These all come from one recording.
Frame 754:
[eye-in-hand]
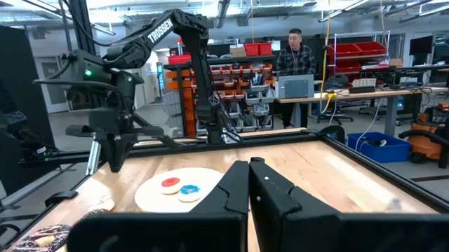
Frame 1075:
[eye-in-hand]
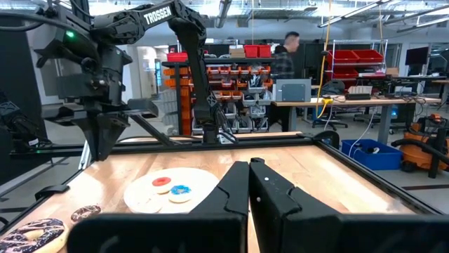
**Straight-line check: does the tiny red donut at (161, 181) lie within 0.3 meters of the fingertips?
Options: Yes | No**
No

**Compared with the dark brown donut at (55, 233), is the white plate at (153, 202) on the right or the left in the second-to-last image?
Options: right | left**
right

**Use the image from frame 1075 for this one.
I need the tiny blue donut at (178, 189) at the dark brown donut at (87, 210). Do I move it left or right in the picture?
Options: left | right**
left

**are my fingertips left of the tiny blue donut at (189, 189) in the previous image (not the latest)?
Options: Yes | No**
No

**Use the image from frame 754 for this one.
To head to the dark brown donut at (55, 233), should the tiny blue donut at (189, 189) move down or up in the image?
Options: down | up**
down

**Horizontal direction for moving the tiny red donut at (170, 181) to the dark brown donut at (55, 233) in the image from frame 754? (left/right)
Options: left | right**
left

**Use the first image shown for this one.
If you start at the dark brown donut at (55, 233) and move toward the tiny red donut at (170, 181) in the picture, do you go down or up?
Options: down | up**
up

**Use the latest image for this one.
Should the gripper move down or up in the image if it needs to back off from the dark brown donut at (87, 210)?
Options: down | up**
up

